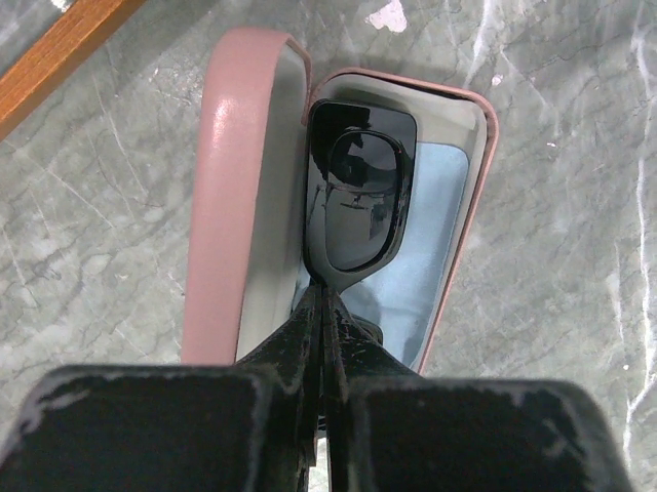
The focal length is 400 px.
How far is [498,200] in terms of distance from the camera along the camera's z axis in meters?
0.167

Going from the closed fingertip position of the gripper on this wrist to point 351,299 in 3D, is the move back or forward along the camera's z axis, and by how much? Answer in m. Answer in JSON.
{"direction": "forward", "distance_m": 0.030}

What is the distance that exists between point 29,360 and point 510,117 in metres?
0.259

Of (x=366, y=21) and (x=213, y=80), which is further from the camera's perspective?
(x=366, y=21)

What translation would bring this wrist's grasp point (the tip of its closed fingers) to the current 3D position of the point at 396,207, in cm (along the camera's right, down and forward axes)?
(2.6, -3.5, 0.6)

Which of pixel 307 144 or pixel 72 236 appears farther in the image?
pixel 72 236

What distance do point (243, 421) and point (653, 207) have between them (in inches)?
7.74

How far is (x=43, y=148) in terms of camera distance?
170mm

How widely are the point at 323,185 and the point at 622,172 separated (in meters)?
0.122

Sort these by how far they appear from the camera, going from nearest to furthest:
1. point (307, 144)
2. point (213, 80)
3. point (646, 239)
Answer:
1. point (213, 80)
2. point (307, 144)
3. point (646, 239)

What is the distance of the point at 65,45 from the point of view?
0.127 meters

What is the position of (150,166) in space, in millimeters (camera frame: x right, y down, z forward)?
(-75, -35, 170)

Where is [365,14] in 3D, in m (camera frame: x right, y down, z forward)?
(0.014, -0.086, 0.147)

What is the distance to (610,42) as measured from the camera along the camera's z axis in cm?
14.5

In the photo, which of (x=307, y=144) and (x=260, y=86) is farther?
(x=307, y=144)

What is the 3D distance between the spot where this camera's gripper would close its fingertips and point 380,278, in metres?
0.035

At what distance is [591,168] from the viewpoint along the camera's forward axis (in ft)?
0.527

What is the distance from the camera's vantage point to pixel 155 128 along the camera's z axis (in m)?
0.165

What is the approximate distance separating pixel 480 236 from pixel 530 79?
0.209 feet

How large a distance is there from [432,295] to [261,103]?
12.5cm

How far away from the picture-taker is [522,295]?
0.181 meters

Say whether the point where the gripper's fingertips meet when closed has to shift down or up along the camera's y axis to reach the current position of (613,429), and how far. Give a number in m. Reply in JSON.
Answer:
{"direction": "down", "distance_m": 0.074}

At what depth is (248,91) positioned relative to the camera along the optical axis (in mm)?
84

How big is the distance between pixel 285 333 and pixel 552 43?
0.142 m

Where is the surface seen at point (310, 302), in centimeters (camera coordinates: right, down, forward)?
(-0.5, 1.7, 12.7)

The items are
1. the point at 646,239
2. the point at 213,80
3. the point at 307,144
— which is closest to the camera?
the point at 213,80

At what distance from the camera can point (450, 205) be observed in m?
0.167
